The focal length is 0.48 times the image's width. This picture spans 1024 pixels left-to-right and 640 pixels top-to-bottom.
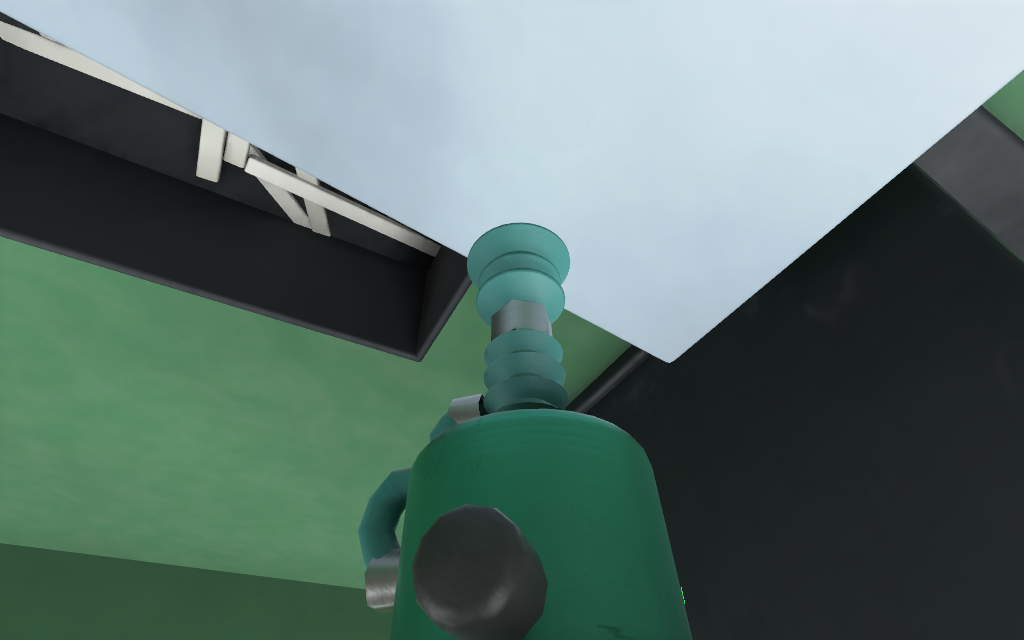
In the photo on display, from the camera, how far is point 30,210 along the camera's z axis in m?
0.268

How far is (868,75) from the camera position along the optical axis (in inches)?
7.39

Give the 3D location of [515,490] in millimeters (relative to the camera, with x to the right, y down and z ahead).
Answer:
(0, 21, 64)

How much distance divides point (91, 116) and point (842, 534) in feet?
1.559

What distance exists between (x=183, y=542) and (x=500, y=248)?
35.06 inches

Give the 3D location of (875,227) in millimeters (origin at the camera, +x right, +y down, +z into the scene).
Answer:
(212, -54, 299)

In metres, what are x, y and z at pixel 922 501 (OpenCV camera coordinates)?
(0.189, 0.084, 0.235)

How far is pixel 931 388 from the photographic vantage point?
24.7 cm

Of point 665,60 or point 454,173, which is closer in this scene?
point 665,60

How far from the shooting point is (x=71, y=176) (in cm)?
29.3

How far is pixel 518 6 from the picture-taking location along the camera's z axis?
0.616ft

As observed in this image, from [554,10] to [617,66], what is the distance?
3.1cm

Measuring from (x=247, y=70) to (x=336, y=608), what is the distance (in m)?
1.327

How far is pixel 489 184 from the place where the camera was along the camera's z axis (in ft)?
0.775

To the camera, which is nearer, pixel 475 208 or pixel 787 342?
pixel 475 208

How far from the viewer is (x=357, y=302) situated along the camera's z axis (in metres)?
0.337

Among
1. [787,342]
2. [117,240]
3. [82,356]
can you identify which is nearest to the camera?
[117,240]

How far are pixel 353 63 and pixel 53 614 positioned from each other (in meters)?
1.324

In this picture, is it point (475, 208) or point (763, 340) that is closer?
point (475, 208)

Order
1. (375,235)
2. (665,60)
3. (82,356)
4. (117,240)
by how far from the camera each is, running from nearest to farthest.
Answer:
(665,60) < (117,240) < (375,235) < (82,356)

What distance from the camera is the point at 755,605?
29.1 cm

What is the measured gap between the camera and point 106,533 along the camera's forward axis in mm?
739

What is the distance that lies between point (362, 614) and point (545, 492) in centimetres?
142.3
